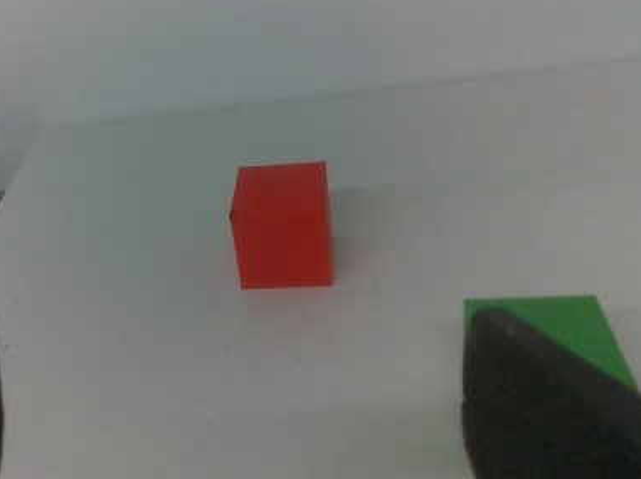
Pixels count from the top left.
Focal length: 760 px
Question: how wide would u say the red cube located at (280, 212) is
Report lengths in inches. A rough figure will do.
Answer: 2

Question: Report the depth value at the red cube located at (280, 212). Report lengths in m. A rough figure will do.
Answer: 0.39

